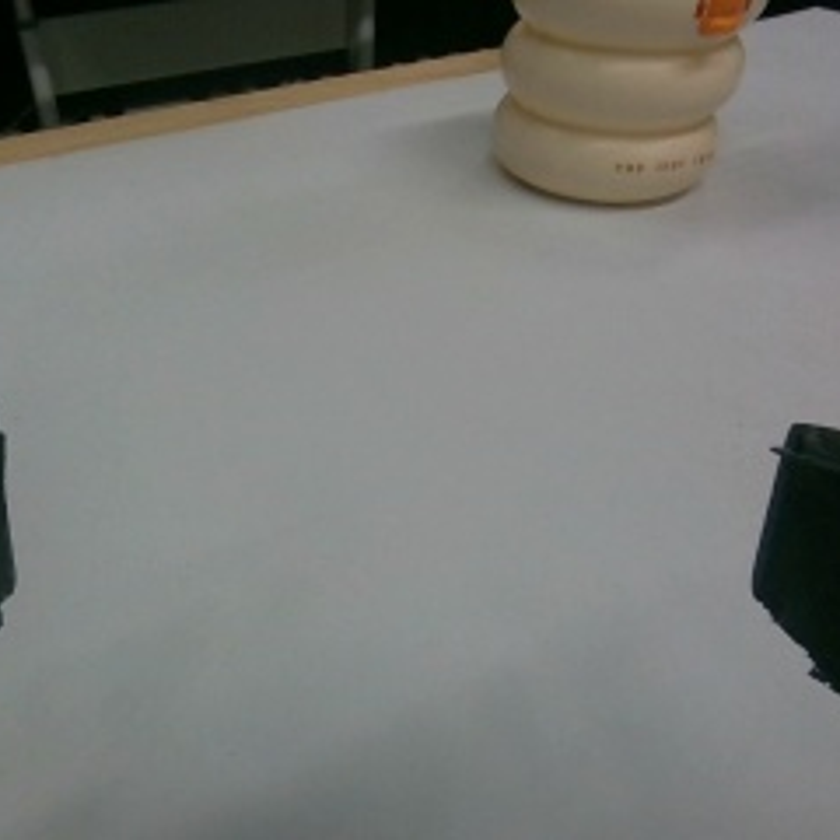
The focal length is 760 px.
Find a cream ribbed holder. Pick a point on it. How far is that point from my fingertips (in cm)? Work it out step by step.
Where the fingertips would meet: at (376, 471), depth ≈ 11.4 cm
Cream ribbed holder: at (624, 68), depth ≈ 30.2 cm
Forward = object depth − fingertip depth = 30.2 − 11.4 = 18.8 cm
Right of the fingertips ≈ 11.5 cm
Down from the fingertips ≈ -14.8 cm
Distance = √(forward² + right² + down²) = √(18.8² + 11.5² + (-14.8)²) = 26.5 cm
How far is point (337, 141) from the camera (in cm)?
40.8
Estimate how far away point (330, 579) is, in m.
0.192
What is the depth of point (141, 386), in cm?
25.1
